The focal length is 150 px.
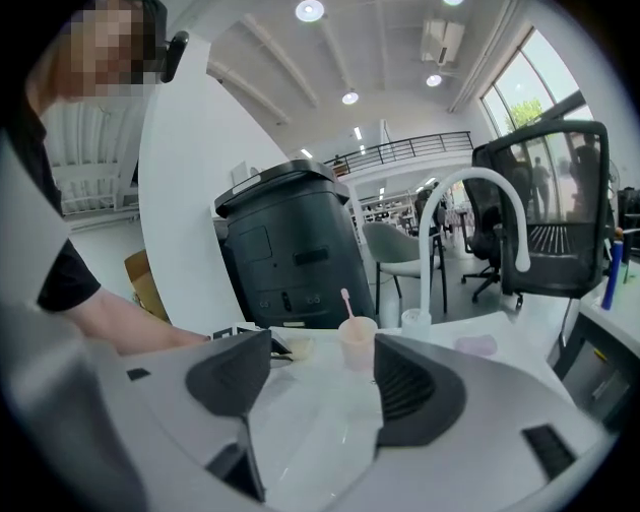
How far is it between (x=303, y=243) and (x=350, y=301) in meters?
0.279

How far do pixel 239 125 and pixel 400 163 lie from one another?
5004 mm

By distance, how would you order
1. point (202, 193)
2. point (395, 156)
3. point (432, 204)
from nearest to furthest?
point (432, 204) → point (202, 193) → point (395, 156)

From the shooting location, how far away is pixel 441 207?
224.1cm

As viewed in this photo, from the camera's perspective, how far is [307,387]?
0.868 ft

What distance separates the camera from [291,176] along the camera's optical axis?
45.6 centimetres

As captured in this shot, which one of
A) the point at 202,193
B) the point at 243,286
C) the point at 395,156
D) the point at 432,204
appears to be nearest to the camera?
the point at 432,204

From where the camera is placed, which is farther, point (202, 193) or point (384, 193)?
point (384, 193)

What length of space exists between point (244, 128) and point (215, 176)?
1.158 m

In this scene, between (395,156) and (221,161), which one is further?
(395,156)

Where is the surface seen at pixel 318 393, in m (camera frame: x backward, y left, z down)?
(-0.247, 0.005, 0.278)

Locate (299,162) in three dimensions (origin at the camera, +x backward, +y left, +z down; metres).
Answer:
(-0.437, 0.067, -0.297)

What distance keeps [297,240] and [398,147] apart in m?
6.189

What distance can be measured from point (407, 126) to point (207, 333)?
6898 millimetres

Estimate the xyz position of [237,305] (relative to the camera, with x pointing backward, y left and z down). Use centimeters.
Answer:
(-60.2, 36.0, 21.4)

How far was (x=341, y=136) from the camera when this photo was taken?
15.626 feet

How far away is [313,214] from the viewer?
1.672ft

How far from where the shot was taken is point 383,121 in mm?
4069

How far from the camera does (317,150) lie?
5.289m

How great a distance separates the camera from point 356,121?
4229 millimetres

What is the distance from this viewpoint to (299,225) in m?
0.518

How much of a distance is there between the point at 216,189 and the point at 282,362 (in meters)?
1.800
